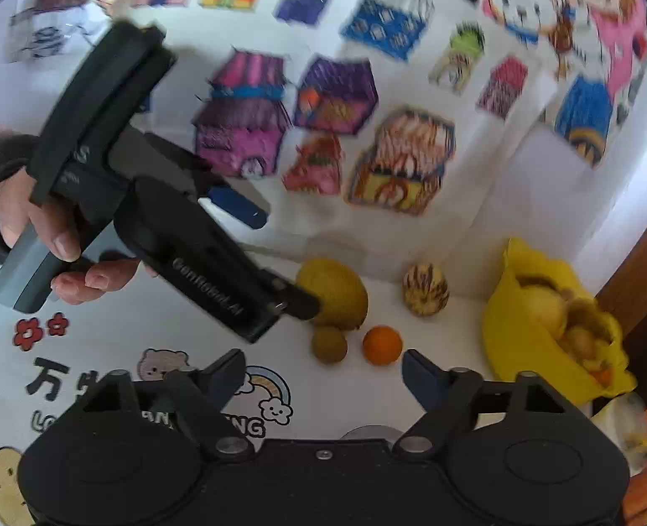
From the lens, the point at <85, 228> is about one hundred thirty-four millimetres away.
The photo places the point at <255, 46> at a depth of one hundred eighty-three millimetres.
The distance between the lens and the point at <317, 99> is two hundred thirteen millimetres.
The distance between the camera and the point at <162, 182> comes out to one hundred thirty-one millimetres.
The point at <255, 46> and the point at <162, 182> are one hundred thirty-three millimetres apart.
